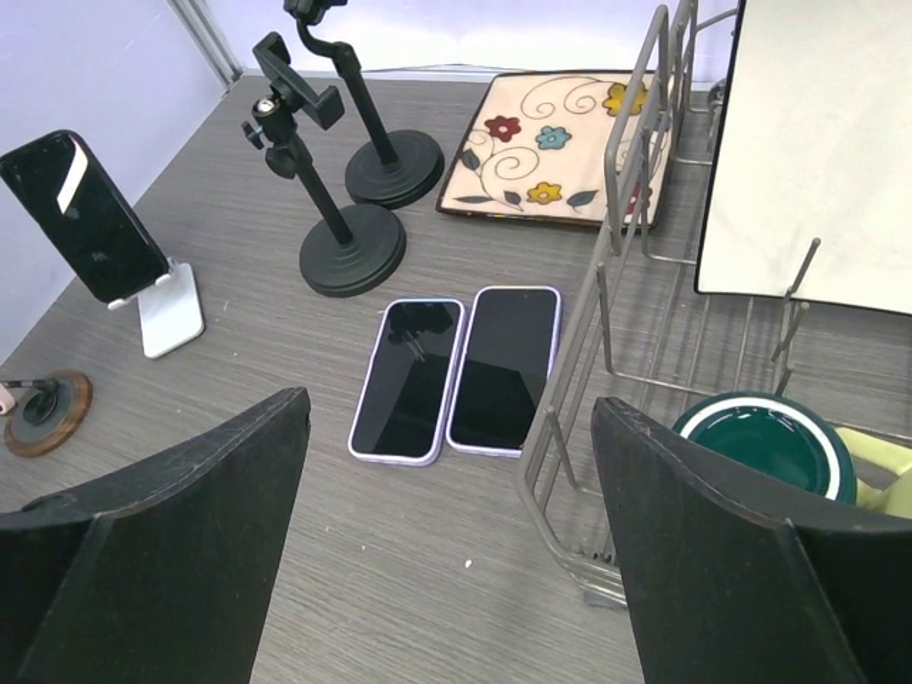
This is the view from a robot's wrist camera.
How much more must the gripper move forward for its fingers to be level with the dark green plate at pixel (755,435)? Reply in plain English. Approximately 0.053 m.
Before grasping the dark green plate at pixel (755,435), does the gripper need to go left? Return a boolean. False
